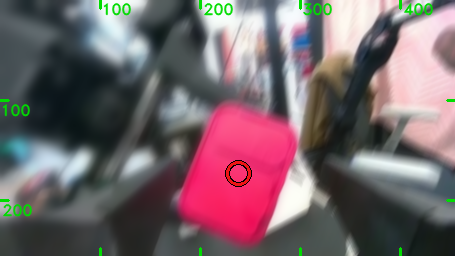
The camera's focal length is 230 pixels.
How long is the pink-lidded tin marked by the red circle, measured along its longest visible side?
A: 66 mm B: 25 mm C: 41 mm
A
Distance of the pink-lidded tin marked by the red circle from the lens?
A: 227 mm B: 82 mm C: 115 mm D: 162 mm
C
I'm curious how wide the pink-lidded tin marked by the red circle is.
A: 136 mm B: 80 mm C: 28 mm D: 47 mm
D
